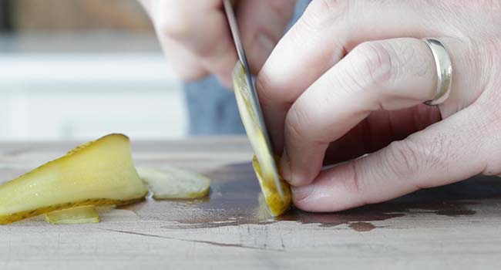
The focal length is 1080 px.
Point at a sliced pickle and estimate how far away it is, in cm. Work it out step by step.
Pixel: (175, 183)
Endpoints: (141, 177), (208, 188)
Apparent size = √((208 − 141)² + (188 − 177)²) = 68 px
Physical size ≈ 2.7 cm
Distance = focal length × physical size / apparent size = 1080 × 2.7 / 68 = 42.9 cm
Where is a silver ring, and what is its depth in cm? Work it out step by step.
Pixel: (441, 71)
Endpoints: (438, 40), (442, 102)
Apparent size = √((442 − 438)² + (102 − 40)²) = 62 px
Physical size ≈ 2.1 cm
Distance = focal length × physical size / apparent size = 1080 × 2.1 / 62 = 36.6 cm
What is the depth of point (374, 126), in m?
0.427
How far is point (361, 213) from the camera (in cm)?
38.1
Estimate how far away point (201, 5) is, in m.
0.438
